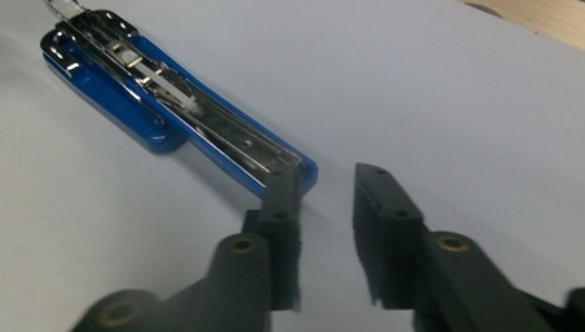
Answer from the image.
Input: Of the spot at (192,155) and the spot at (150,11), which lies nearer to the camera?
Output: the spot at (192,155)
Input: How far does the spot at (476,162) sit from the spot at (557,14) (millimeters)?
Output: 178 millimeters
Input: How far is it from the spot at (323,178) over to the stapler @ (161,91) (millimeters)?
Output: 93 millimeters
Input: Please determine how far apart the spot at (219,320) and the spot at (42,8) are. (in millimeters)
Output: 320 millimeters
